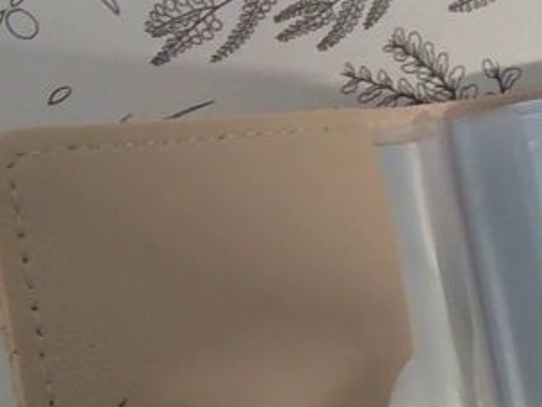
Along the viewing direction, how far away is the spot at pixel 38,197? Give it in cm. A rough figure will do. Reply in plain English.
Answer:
From the viewpoint of this photo, the spot at pixel 38,197 is 12 cm away.
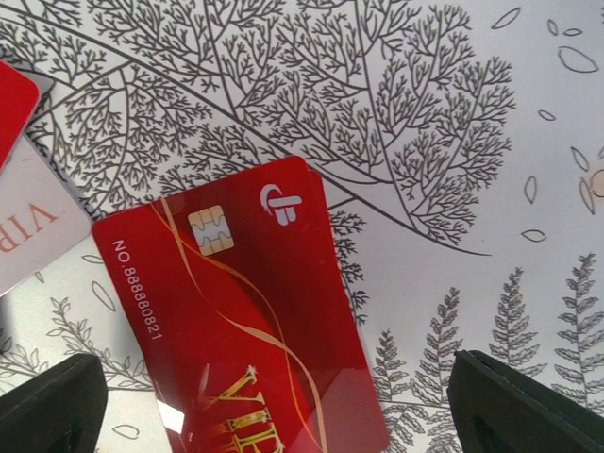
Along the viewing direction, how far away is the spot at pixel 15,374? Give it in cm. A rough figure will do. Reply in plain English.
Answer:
From the viewpoint of this photo, the spot at pixel 15,374 is 10 cm away.
